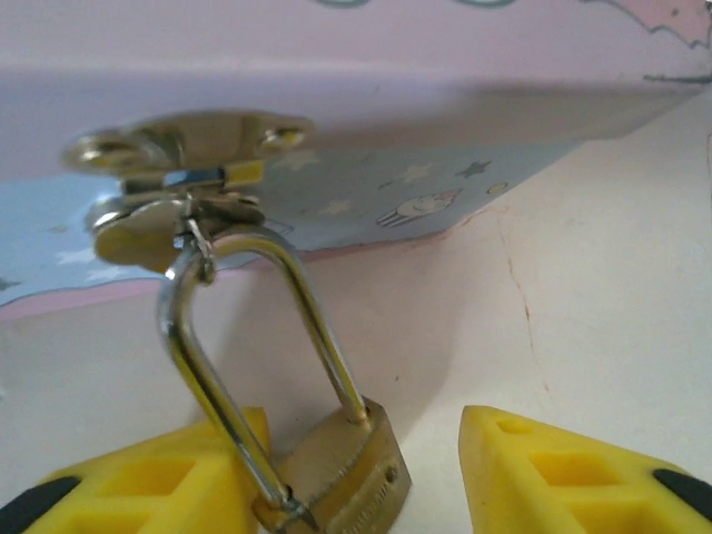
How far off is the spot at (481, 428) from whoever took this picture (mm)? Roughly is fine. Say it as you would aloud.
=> eighty millimetres
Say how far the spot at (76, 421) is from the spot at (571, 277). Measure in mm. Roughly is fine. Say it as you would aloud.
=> one hundred forty-five millimetres
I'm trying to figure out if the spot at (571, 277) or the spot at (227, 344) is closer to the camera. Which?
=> the spot at (227, 344)
